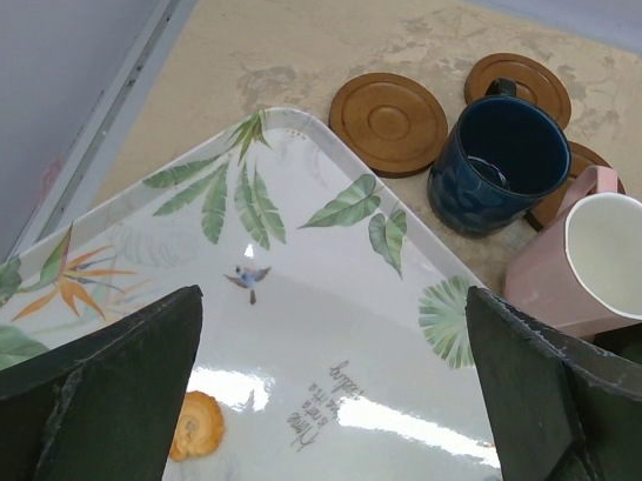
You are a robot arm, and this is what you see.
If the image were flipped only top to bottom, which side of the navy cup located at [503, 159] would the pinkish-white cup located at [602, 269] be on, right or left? right
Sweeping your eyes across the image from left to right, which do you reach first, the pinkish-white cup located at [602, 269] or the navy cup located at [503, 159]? the navy cup
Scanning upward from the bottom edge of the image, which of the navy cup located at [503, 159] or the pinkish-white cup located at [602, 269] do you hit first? the pinkish-white cup
